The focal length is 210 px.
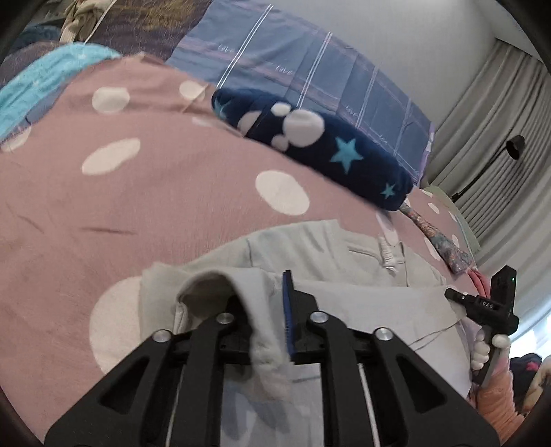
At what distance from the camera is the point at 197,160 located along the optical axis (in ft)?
0.661

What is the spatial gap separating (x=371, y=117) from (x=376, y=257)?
0.913 meters

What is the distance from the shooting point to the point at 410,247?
31.1 centimetres

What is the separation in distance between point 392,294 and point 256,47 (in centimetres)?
89.8

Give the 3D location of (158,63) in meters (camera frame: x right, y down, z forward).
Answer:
(-0.272, -0.382, 0.342)

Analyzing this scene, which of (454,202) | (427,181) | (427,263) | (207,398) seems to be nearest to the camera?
(207,398)

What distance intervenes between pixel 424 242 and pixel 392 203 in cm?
16.1

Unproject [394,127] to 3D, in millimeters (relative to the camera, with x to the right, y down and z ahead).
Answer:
(650, -516, 916)

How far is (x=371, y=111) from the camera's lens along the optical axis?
848 mm

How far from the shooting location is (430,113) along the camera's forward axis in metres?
1.042

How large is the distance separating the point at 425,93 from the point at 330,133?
135.2cm

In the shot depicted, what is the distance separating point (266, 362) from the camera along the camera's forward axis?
0.222ft

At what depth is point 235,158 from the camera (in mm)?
233

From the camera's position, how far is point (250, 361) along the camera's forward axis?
64 millimetres

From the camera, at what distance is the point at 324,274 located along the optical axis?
16.9 centimetres

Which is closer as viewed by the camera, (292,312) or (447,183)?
(292,312)

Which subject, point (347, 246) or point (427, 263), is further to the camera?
point (427, 263)
